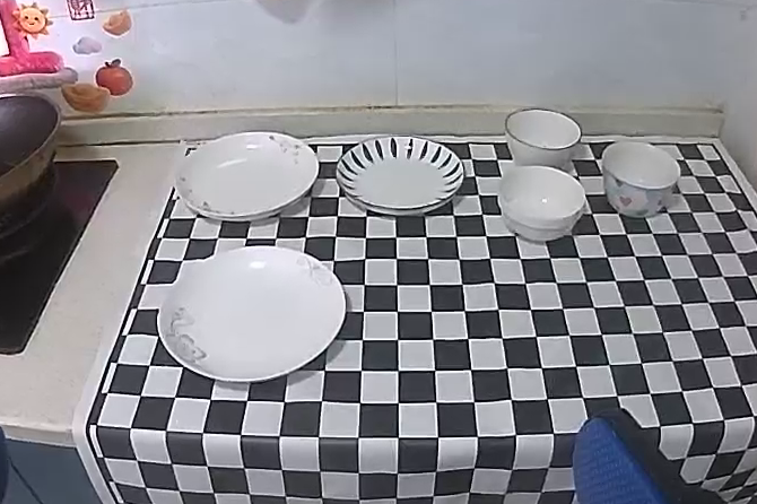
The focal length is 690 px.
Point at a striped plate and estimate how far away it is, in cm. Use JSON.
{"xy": [400, 174], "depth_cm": 108.1}
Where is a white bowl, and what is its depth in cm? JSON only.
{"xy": [544, 136], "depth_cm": 107.7}
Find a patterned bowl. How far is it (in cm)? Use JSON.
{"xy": [641, 177], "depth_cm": 100.9}
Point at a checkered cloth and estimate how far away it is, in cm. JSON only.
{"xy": [508, 380], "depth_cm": 77.1}
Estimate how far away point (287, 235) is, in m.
1.001
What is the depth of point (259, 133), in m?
1.168
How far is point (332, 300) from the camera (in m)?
0.878
